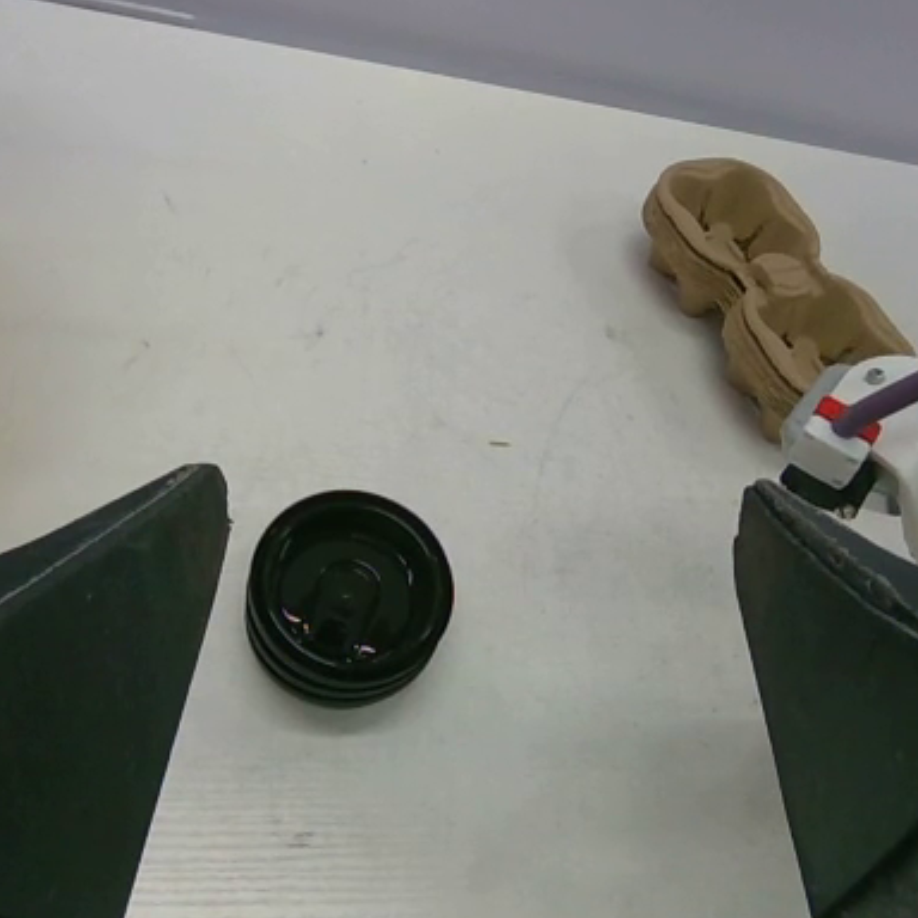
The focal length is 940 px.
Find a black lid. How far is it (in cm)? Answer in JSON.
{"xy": [352, 591], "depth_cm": 41.9}
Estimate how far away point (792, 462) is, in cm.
28.0
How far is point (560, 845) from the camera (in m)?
0.411
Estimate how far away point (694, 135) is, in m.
0.792
